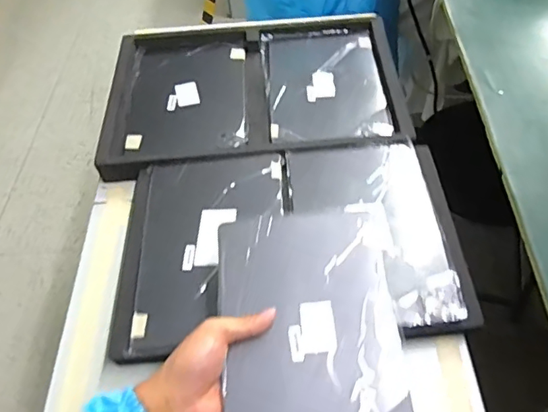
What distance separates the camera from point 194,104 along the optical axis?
76.8 centimetres

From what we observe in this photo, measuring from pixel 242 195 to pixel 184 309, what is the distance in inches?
6.35

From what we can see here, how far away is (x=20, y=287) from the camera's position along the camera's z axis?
4.196 feet

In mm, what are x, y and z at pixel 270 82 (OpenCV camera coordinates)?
(-4, -187, 776)

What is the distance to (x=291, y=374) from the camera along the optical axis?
471 mm

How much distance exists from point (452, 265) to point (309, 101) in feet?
1.064

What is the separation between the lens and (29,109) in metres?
1.647

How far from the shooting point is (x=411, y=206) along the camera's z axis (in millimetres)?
611

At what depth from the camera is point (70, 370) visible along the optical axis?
0.561 meters

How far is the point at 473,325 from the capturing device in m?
0.514

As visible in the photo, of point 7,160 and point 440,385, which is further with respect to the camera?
point 7,160

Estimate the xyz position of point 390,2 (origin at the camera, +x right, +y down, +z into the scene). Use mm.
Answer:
(250, -437, 1085)

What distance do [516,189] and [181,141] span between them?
0.435 m

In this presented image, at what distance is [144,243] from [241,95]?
0.283 meters

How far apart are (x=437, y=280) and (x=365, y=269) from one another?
0.092 meters

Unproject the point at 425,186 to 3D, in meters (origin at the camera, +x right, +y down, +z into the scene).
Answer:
(0.190, -0.024, 0.629)

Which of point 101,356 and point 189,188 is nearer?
point 101,356

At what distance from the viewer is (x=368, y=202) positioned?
2.028 ft

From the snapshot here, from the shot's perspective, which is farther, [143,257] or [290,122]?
[290,122]

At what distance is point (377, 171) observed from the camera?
64.7 centimetres

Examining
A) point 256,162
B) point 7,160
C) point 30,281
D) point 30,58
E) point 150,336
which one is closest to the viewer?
point 150,336

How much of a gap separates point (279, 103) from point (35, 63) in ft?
4.369

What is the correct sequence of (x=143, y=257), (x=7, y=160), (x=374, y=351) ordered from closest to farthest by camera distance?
(x=374, y=351) → (x=143, y=257) → (x=7, y=160)
